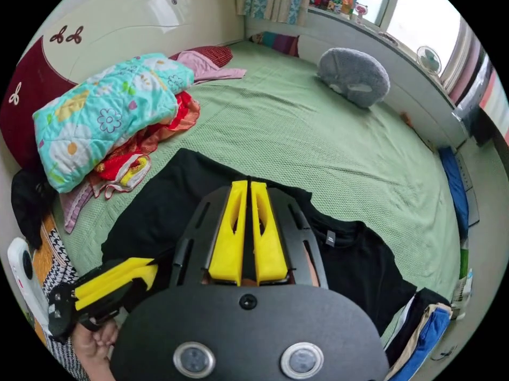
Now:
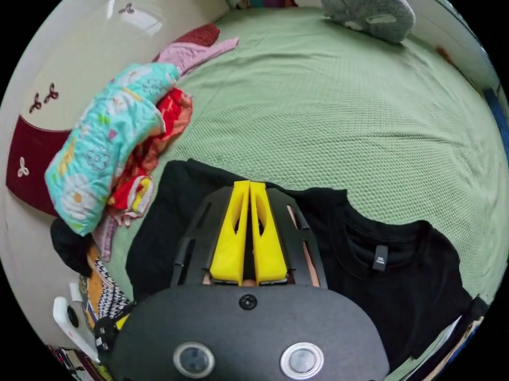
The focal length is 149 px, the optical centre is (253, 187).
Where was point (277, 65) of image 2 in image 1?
[272, 105]
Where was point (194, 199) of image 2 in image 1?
[204, 180]
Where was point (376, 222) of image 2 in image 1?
[327, 216]
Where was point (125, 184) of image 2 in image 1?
[120, 155]
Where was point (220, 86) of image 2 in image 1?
[225, 105]
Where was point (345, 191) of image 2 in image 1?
[310, 193]
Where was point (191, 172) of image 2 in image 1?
[202, 161]
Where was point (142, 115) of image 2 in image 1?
[164, 102]
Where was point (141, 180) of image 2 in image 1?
[138, 157]
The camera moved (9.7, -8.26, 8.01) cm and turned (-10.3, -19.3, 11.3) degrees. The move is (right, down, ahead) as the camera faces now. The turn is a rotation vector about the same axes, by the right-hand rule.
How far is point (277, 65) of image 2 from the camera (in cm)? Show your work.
In image 1: (272, 105)
Lens distortion: too large to triangulate
Estimated depth ≈ 35.0 cm
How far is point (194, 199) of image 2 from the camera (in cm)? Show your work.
In image 1: (204, 180)
Lens distortion: small
Without the rotation = (204, 180) rotated by (10.3, 19.3, -11.3) degrees = (252, 158)
Disparity in x = 252 - 194 = 58 px
Pixels from centre = 252 - 253 = -1 px
Depth = (focal length × move right - pixels from centre × move ahead) / disparity = (149 × 9.7 - (-1) × 8.01) / 58 = (1445.3 - (-8.01)) / 58 = 1453.31 / 58 = 25.1 cm
